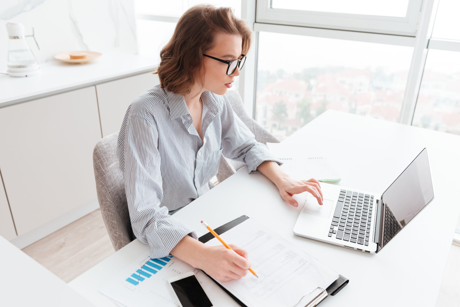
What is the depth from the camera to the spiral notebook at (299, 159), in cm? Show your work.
Edges: (266, 143), (340, 180)
True span across the view ≈ 33.5 cm
Span in the image = sqrt((340 - 266)^2 + (180 - 143)^2) = 83 px
Focal length ≈ 350 px
Distance = focal length * true span / span in the image = 350 * 33.5 / 83 = 141.3 cm
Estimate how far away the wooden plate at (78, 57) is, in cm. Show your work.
Edges: (54, 55), (101, 55)
True span across the view ≈ 31.1 cm
Span in the image = 101 - 54 = 47 px
Distance = focal length * true span / span in the image = 350 * 31.1 / 47 = 231.6 cm
